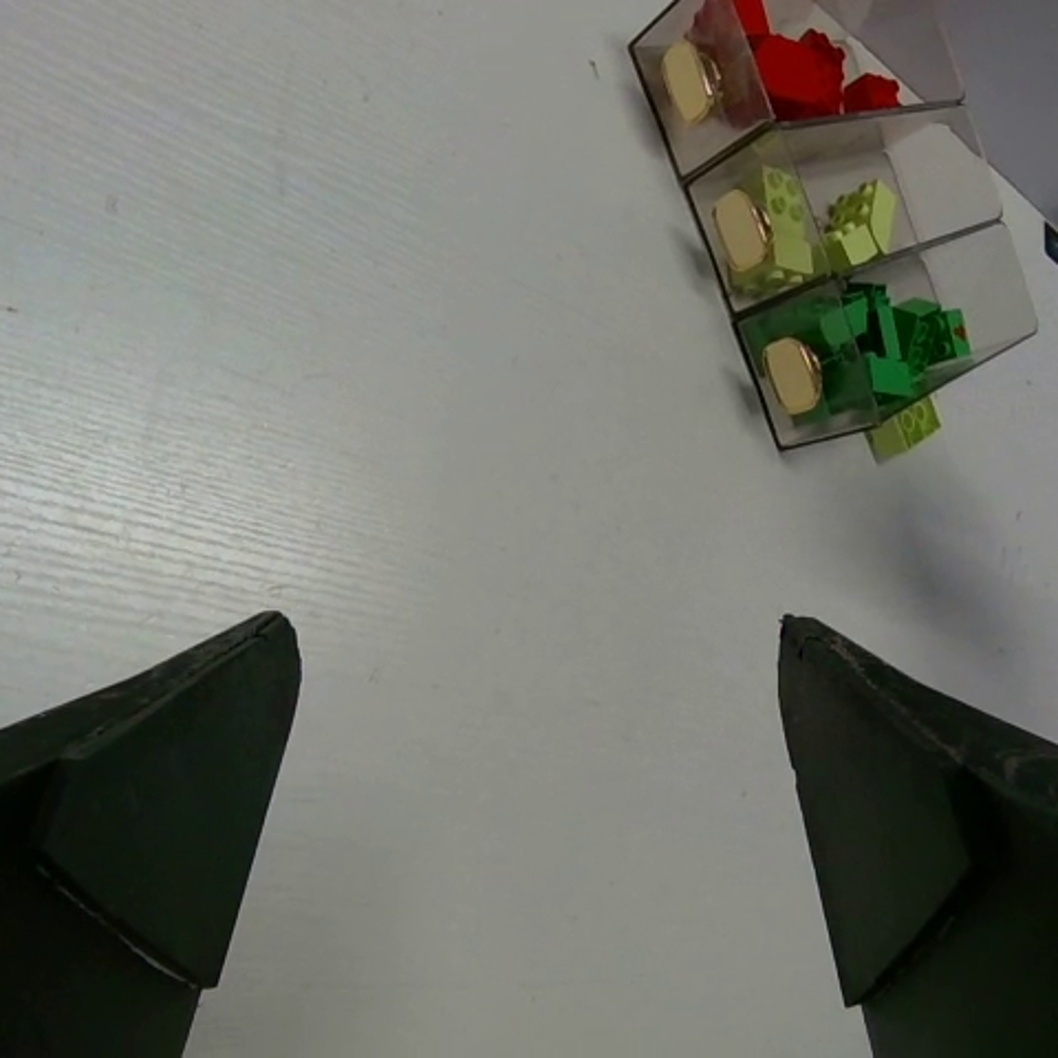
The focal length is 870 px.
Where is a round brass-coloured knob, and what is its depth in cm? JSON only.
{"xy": [794, 373], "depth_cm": 44.4}
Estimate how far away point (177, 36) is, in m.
0.32
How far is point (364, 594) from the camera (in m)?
0.33
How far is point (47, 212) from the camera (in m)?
0.28
